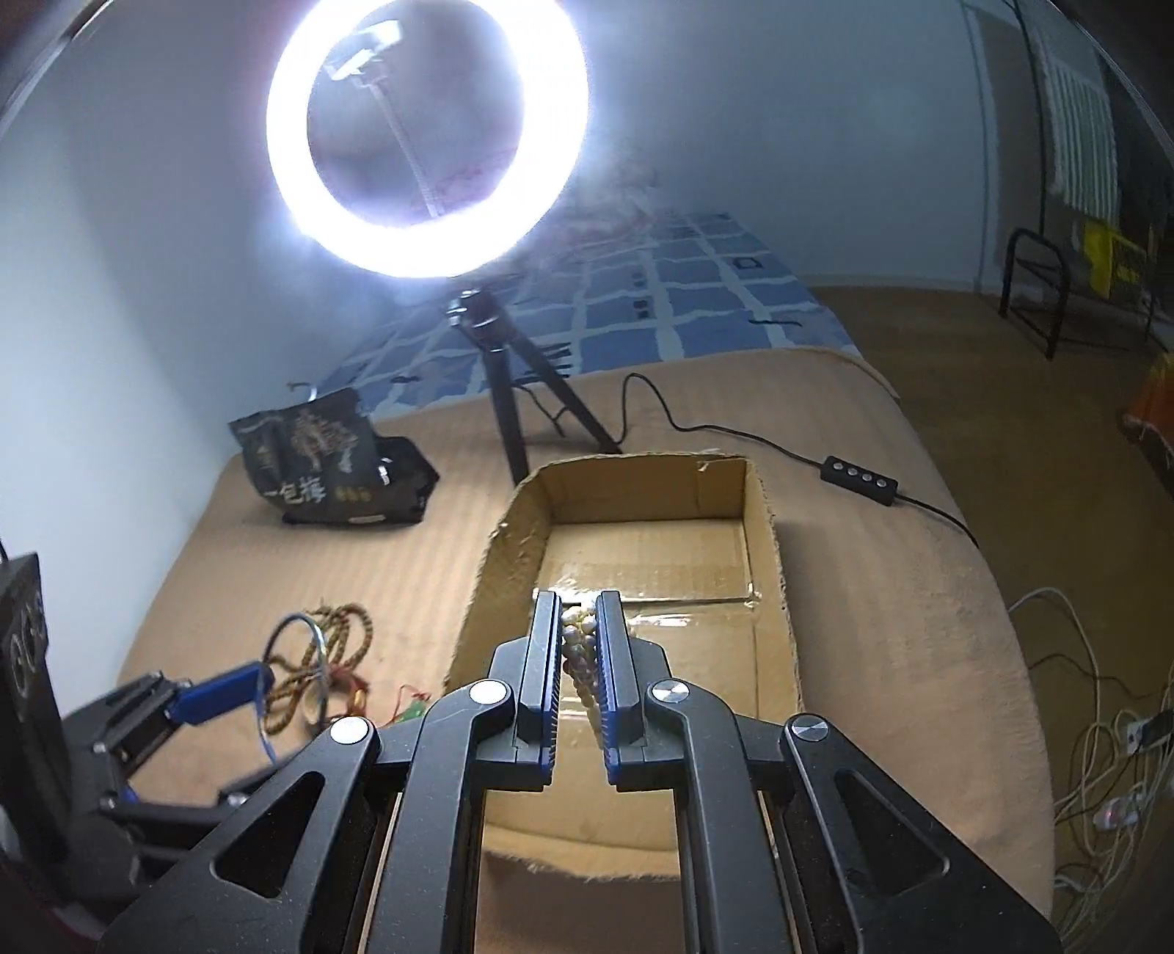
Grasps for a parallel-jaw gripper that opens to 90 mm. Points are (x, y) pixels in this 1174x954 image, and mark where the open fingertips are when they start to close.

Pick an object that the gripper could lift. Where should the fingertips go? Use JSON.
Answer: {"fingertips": [[838, 502], [861, 462]]}

